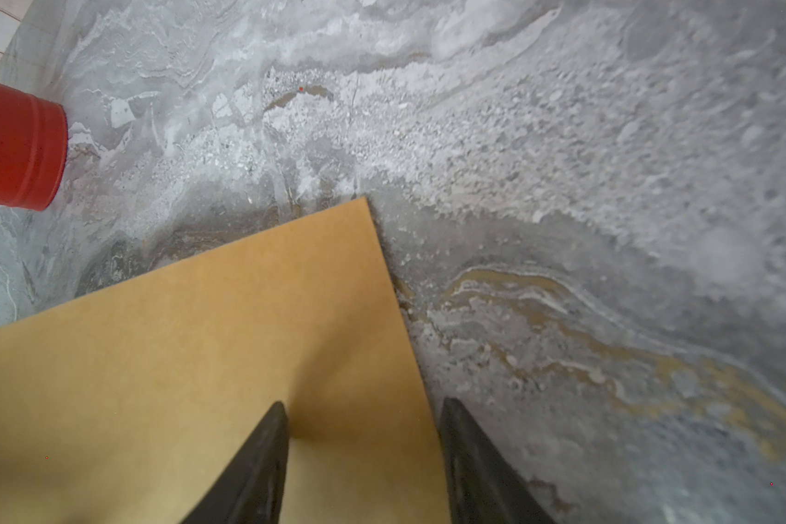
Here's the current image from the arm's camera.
[request] How would the gripper need to translate, in its own coordinates, for its tips to touch the red bucket at (x=5, y=136)?
[reply] 27.3 centimeters left, 5.1 centimeters up, 17.5 centimeters forward
